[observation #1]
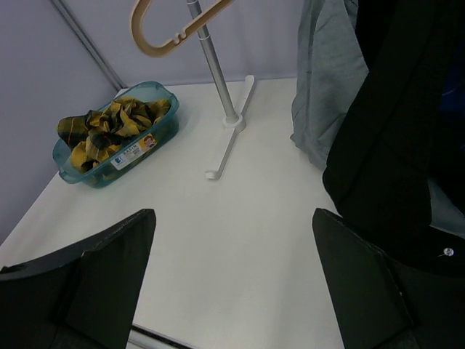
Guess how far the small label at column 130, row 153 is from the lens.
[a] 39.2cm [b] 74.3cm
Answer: b
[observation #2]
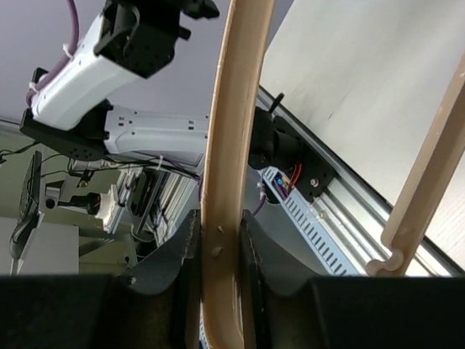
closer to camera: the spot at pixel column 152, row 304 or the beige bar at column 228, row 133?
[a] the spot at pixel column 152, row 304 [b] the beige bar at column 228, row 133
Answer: a
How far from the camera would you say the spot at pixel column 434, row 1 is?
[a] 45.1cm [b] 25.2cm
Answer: a
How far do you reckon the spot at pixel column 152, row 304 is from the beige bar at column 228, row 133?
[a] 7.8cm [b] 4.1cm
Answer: a
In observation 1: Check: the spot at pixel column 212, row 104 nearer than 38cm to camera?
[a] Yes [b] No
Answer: b
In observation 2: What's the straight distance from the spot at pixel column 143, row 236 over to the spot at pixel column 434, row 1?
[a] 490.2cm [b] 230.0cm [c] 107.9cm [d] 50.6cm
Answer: c
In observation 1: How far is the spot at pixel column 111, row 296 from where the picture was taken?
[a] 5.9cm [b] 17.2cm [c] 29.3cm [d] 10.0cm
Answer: d
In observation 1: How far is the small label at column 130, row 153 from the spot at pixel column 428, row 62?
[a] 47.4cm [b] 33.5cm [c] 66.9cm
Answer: c
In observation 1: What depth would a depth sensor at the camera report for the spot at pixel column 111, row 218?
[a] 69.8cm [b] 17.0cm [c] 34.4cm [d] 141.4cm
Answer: a
